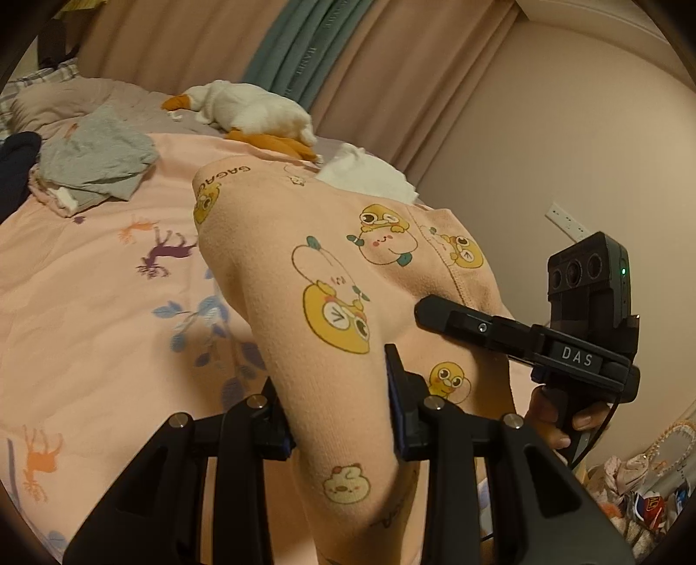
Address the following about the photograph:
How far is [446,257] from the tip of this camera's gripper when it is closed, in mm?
88

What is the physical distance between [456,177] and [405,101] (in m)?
0.572

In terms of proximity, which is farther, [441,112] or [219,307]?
[441,112]

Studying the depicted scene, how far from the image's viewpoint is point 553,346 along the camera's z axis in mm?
96

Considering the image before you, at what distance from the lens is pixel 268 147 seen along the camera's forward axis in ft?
1.957

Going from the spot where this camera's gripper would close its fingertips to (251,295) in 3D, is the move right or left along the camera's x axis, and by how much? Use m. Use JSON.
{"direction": "left", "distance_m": 0.034}

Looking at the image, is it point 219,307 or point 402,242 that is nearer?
point 402,242

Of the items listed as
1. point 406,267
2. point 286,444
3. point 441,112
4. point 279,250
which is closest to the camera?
point 286,444

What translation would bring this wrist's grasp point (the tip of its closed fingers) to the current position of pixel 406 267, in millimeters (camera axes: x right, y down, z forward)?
(34, -45, 25)

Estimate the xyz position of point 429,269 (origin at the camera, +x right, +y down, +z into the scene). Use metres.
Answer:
(0.049, -0.009, 0.157)

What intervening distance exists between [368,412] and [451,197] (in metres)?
1.675

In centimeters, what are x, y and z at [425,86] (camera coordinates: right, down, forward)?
(45.3, -117.4, 121.5)

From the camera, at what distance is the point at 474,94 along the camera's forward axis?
1328mm

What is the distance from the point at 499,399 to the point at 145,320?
1.103ft

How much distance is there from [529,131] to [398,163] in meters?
0.870

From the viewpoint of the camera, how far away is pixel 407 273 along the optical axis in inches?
6.10

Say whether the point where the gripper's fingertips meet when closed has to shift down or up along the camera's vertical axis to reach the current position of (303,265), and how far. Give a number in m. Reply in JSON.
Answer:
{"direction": "up", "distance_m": 0.042}

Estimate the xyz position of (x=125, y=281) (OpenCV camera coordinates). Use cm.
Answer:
(-28.2, -0.3, 24.9)

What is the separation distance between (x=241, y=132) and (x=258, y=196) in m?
0.686

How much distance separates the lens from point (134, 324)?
8.70 inches

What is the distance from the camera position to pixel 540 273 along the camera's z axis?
1038 millimetres

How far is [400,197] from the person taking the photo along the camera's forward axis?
0.667 m

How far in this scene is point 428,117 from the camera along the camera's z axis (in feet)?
4.559

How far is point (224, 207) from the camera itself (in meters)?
0.107

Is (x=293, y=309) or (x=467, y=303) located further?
(x=467, y=303)

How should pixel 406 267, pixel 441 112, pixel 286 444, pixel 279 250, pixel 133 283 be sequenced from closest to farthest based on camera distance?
pixel 286 444
pixel 279 250
pixel 406 267
pixel 133 283
pixel 441 112

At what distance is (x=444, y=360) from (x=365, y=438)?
0.085 meters
